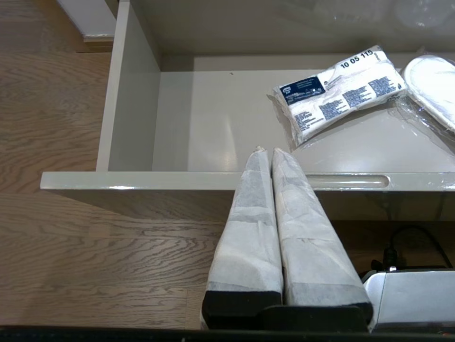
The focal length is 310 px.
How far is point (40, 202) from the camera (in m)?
0.938
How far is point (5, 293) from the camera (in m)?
0.888
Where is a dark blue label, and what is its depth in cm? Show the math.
Pixel: (304, 89)
Edges: (284, 96), (320, 83)
Size in the image = √((320 - 284)² + (96 - 83)²) = 38 px
Real size ≈ 6.8 cm
Distance from the camera = focal length · real size / size in the image = 310 · 6.8 / 38 = 55.5 cm
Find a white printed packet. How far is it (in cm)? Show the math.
Pixel: (360, 83)
Edges: (286, 117), (393, 66)
Size in the image = √((393 - 286)² + (117 - 66)²) = 119 px
Real size ≈ 19.5 cm
Distance from the camera = focal length · real size / size in the image = 310 · 19.5 / 119 = 50.8 cm
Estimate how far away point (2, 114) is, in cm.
103.5
